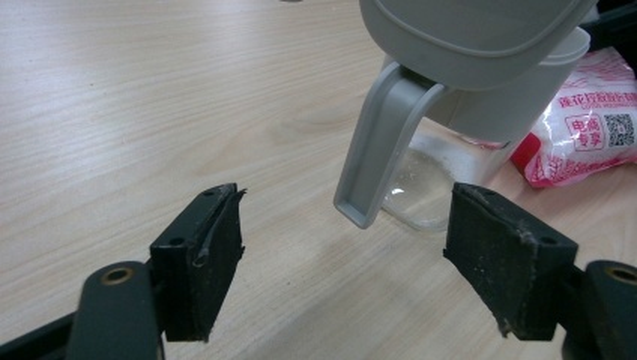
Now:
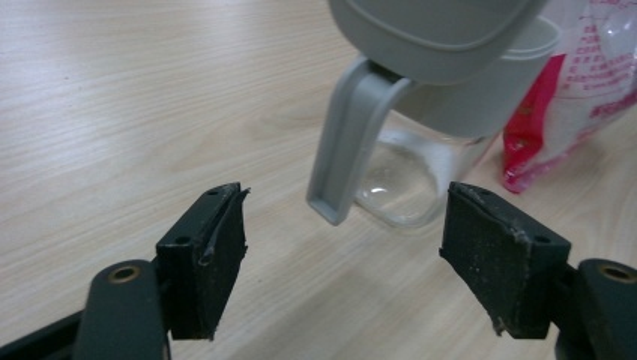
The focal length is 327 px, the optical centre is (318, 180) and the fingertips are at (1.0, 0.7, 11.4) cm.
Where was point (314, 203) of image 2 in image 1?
[341, 206]
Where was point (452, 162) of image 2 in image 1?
[478, 166]
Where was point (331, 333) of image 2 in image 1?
[360, 336]
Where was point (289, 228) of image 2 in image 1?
[314, 232]
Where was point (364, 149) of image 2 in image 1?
[397, 153]
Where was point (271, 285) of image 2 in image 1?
[299, 288]
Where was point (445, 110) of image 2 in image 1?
[475, 115]
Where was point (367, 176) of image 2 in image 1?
[394, 179]
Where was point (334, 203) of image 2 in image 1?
[362, 206]
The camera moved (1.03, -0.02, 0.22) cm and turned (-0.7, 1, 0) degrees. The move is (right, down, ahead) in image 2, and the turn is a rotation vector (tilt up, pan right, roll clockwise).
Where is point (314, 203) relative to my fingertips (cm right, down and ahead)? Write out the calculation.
Same point in image 1: (341, 206)
Lens distortion: small
Without the rotation = (341, 206) rotated by (0.7, -1, 0) degrees = (335, 202)
Disparity in x = 335 - 314 = 21 px
Pixels from centre = 335 - 318 = 17 px
Depth = (focal length · move right - pixels from centre · move ahead) / disparity = (327 · 1.03 - 17 · 0.22) / 21 = (336.81 - 3.74) / 21 = 333.07 / 21 = 15.9 cm
Right of the camera = (x - centre x) · depth / focal length = (314 - 318) · 15.9 / 327 = -0.2 cm
Down from the camera = (y - centre y) · depth / focal length = (203 - 180) · 15.9 / 327 = 1.1 cm
Offset = (right, down, depth) - fingertips = (-0.2, 1.1, 15.9) - (1.0, 0.7, 11.4) = (-1.2, 0.4, 4.5) cm
Between the fingers? no
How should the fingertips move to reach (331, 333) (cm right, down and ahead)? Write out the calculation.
Same point in image 1: (360, 336)
Lens distortion: small
Without the rotation = (360, 336) rotated by (0.7, -1, 0) degrees = (354, 331)
Disparity in x = 354 - 331 = 23 px
Pixels from centre = 354 - 318 = 36 px
Depth = (focal length · move right - pixels from centre · move ahead) / disparity = (327 · 1.03 - 36 · 0.22) / 23 = (336.81 - 7.92) / 23 = 328.89 / 23 = 14.3 cm
Right of the camera = (x - centre x) · depth / focal length = (331 - 318) · 14.3 / 327 = 0.6 cm
Down from the camera = (y - centre y) · depth / focal length = (333 - 180) · 14.3 / 327 = 6.7 cm
Offset = (right, down, depth) - fingertips = (0.6, 6.7, 14.3) - (1.0, 0.7, 11.4) = (-0.4, 6.0, 2.9) cm
Between the fingers? no
